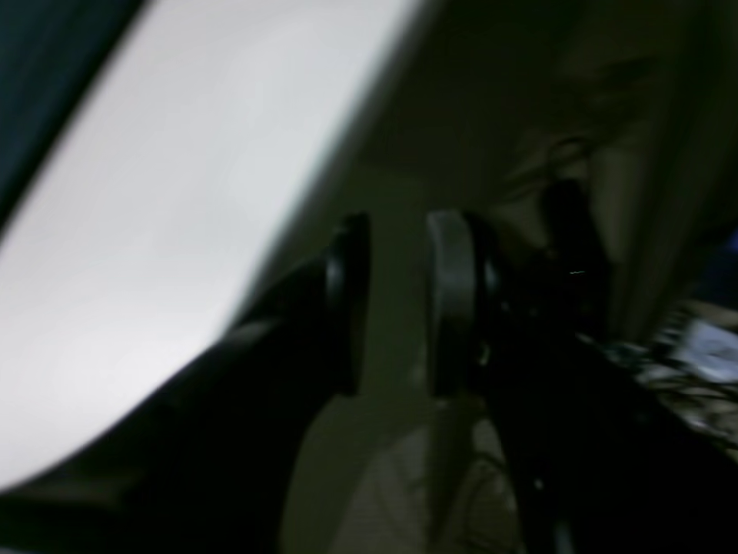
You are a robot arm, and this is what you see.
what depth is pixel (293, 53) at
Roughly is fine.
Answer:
135 mm
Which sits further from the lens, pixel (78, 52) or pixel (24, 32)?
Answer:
Pixel (24, 32)
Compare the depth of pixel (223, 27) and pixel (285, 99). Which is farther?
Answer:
Pixel (223, 27)
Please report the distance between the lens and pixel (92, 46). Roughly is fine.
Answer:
216 mm
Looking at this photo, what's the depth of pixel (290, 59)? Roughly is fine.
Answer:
135 mm
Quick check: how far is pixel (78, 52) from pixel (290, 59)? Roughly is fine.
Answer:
156 mm
